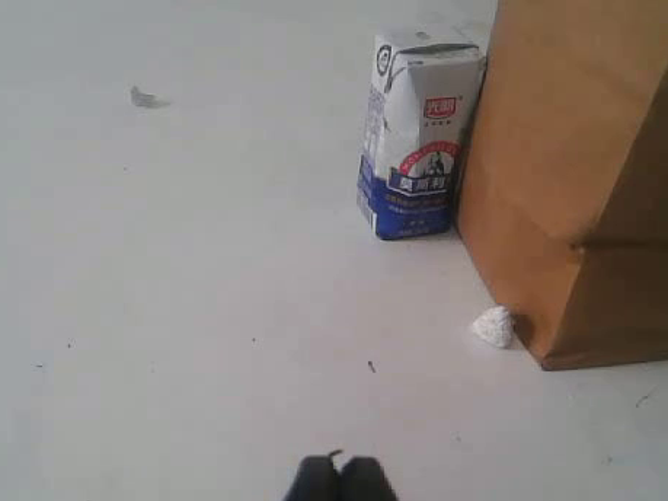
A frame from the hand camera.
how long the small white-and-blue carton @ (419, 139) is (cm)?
Approximately 10.6 cm.
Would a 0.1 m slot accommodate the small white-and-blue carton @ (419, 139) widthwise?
Yes.
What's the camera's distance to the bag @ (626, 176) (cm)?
It's 27.1 cm away.
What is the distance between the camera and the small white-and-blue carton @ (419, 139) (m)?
That's 0.351 m.
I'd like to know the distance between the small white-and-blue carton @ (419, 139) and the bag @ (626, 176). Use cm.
About 11.1 cm, straight-line.
